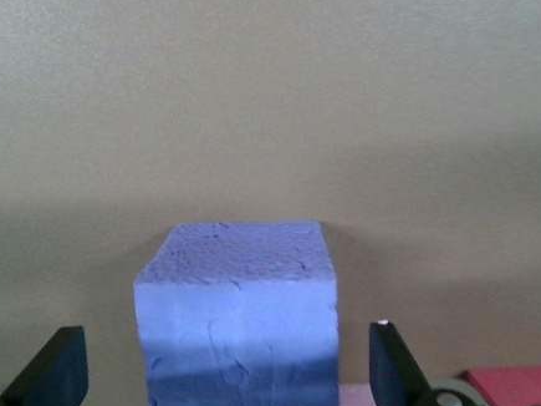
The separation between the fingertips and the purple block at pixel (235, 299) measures 3.0 cm.
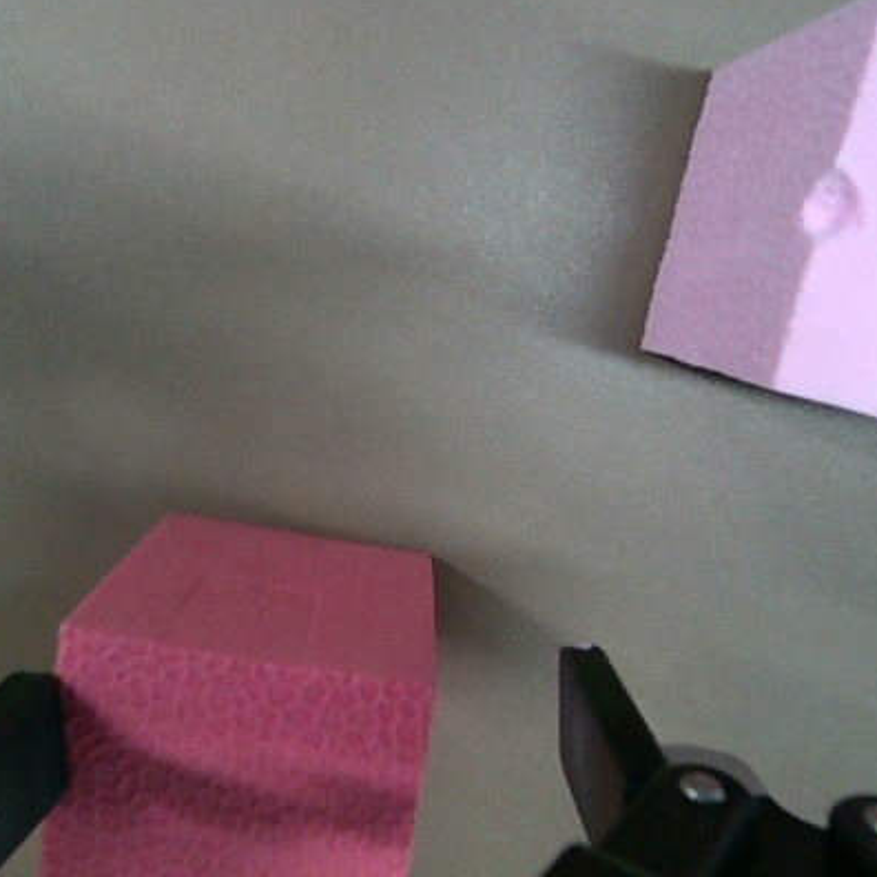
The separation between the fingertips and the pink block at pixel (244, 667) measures 3.7 cm.
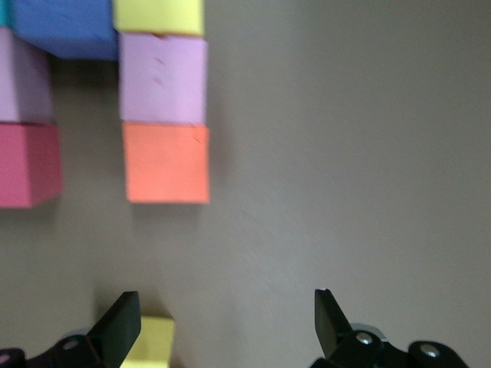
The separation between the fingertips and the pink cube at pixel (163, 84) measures 15.1 cm.
